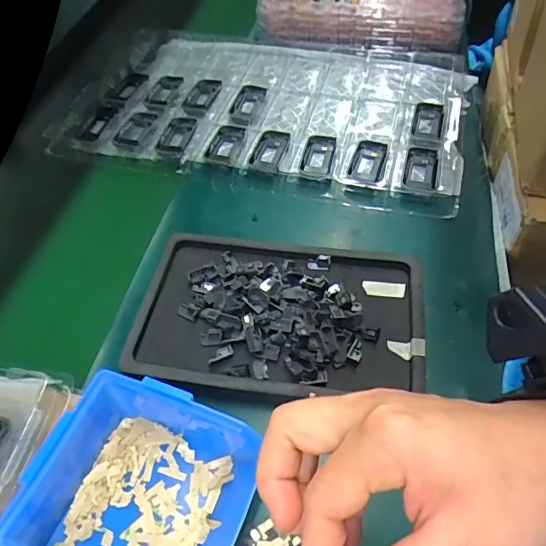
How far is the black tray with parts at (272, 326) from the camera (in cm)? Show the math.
Opposite edges: (137, 310), (425, 339)
True span ~ 25.6 cm
Apparent span = sqrt((425 - 137)**2 + (339 - 310)**2) = 289 px
Focal length ~ 460 px
Depth = focal length * true span / apparent span = 460 * 25.6 / 289 = 40.7 cm
